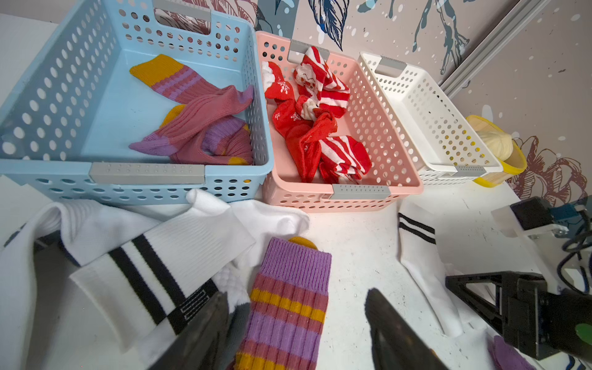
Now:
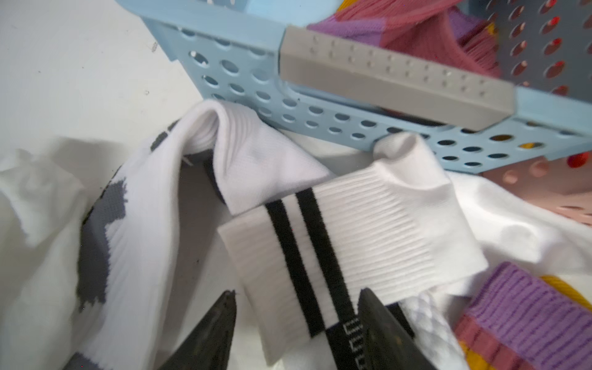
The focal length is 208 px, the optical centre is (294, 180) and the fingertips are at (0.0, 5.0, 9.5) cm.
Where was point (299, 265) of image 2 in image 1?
[140, 282]
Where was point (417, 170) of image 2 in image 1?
[208, 205]
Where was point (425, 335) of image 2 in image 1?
[223, 288]
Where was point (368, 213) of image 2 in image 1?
[184, 236]
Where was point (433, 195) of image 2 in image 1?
[221, 216]
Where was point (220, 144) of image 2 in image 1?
[64, 224]
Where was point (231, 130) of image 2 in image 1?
[71, 215]
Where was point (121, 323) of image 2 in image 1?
out of view
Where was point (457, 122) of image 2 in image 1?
[193, 182]
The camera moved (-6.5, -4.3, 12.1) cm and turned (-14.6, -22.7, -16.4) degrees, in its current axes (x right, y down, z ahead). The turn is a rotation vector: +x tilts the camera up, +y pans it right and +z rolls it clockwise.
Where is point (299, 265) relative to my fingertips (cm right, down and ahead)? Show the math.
In image 1: (140, 282)
Lens distortion: small
Without the rotation = (140, 282) rotated by (14.6, 22.7, 16.4) degrees = (237, 185)
Parallax in y = 185 - 265 = -80 px
Pixels from centre = 185 - 180 = 5 px
Depth = (focal length · move down - pixels from centre · move ahead) / parallax = (208 · (-4.3) - 5 · 12.1) / (-80) = (-894.4 - 60.5) / (-80) = -954.9 / (-80) = 11.9 cm
Right of the camera ≈ 0.3 cm
Down from the camera ≈ 4.6 cm
Offset = (right, down, depth) - fingertips = (0.3, 4.6, 11.9) - (0.0, 5.0, 9.5) = (0.3, -0.4, 2.4) cm
Between the fingers? no
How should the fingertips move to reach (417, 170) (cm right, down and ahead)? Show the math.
In image 1: (208, 205)
Lens distortion: small
Without the rotation = (208, 205) rotated by (14.6, 22.7, 16.4) degrees = (298, 140)
Parallax in x = 298 - 417 = -119 px
Pixels from centre = 298 - 294 = 4 px
Depth = (focal length · move right - pixels from centre · move ahead) / parallax = (208 · (-6.5) - 4 · 12.1) / (-119) = (-1352 - 48.4) / (-119) = -1400.4 / (-119) = 11.8 cm
Right of the camera = (x - centre x) · depth / focal length = (417 - 294) · 11.8 / 208 = 7.0 cm
Down from the camera = (y - centre y) · depth / focal length = (170 - 180) · 11.8 / 208 = -0.6 cm
Offset = (right, down, depth) - fingertips = (7.0, -0.6, 11.8) - (0.0, 5.0, 9.5) = (7.0, -5.6, 2.3) cm
Between the fingers? no
